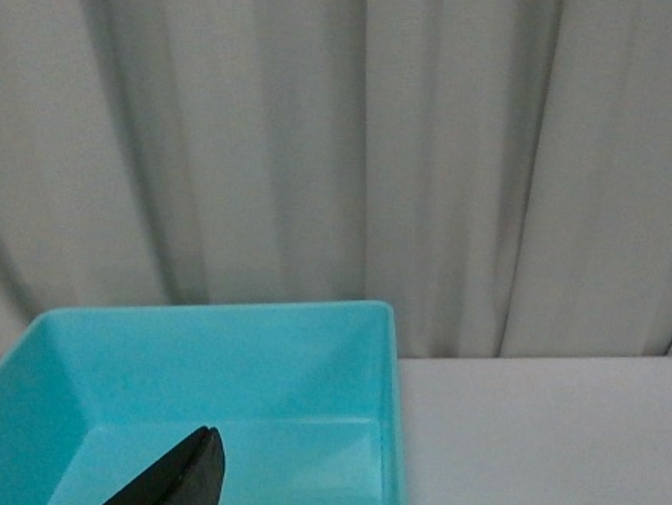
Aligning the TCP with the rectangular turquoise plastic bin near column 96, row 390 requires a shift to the left.
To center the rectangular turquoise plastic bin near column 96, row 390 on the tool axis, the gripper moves 23.4cm left and 20.9cm down.
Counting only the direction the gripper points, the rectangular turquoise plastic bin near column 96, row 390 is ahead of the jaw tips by 27.7cm.
